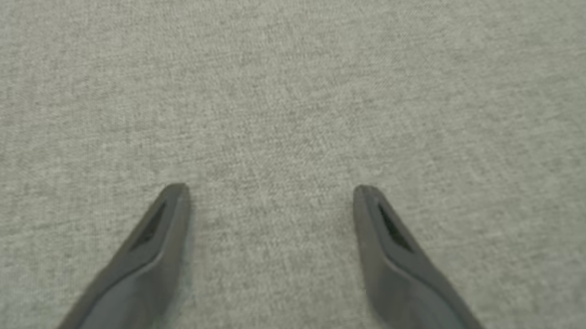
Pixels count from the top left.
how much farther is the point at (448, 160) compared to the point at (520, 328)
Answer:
roughly 2.5cm
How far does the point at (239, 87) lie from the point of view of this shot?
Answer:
roughly 13.0cm
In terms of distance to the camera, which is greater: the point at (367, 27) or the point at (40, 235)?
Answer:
the point at (367, 27)
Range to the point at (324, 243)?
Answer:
roughly 9.8cm
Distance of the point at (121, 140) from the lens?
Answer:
roughly 11.5cm
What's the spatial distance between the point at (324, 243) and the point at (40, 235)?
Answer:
roughly 7.1cm
